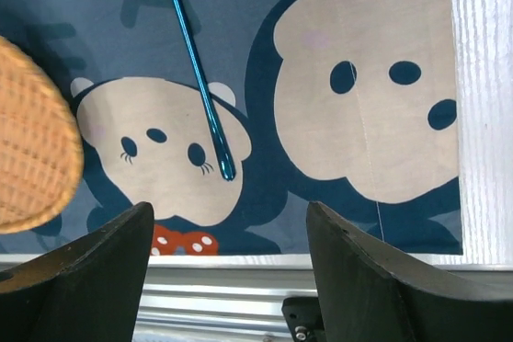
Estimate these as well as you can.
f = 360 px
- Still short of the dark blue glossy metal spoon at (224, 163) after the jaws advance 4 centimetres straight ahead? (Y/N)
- Y.
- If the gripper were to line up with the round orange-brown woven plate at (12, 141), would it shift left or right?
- Left.
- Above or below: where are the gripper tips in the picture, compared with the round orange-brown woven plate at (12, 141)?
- Below.
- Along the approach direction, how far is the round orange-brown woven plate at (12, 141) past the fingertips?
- 4.9 inches.
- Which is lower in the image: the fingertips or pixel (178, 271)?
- Pixel (178, 271).
